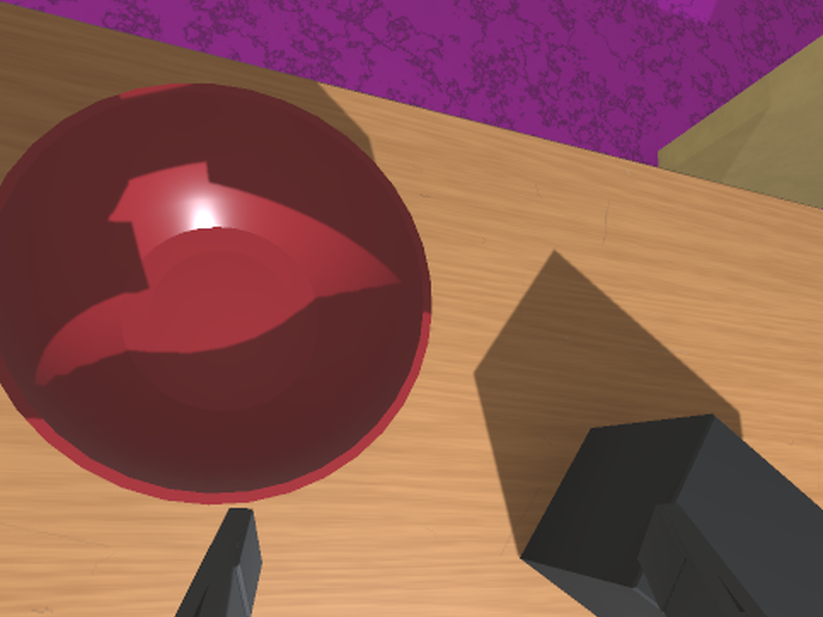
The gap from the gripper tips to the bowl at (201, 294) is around 13.0 cm.
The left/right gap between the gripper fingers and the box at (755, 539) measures 10.3 cm to the right.
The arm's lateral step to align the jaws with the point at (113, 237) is 10.4 cm to the left.
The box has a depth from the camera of 19.1 cm.
